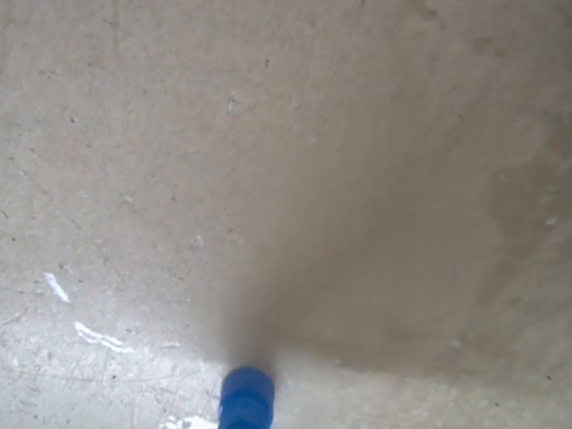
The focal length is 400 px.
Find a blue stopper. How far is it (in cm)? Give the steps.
Location: (247, 385)
Edge pixels: (219, 410), (272, 415)
Span in pixels = √((272 − 219)² + (415 − 410)²) = 53 px
True span ≈ 1.4 cm
Distance from the camera = focal length × true span / span in pixels = 400 × 1.4 / 53 = 10.6 cm
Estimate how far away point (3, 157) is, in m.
0.108
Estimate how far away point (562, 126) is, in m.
0.100
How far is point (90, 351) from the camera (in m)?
0.120
